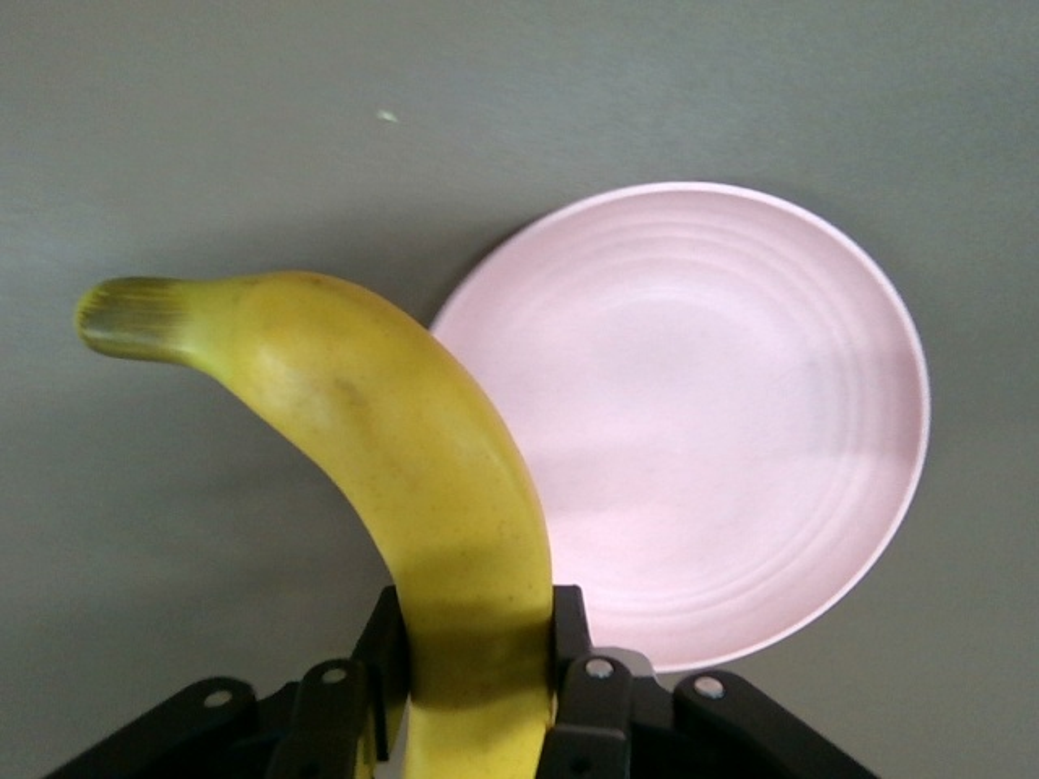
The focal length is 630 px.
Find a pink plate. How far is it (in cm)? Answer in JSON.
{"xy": [698, 361], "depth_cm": 25.0}
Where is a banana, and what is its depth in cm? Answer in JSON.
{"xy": [341, 372], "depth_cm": 12.0}
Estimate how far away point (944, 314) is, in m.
0.252
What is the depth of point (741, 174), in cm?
23.6
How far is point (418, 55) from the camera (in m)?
0.224
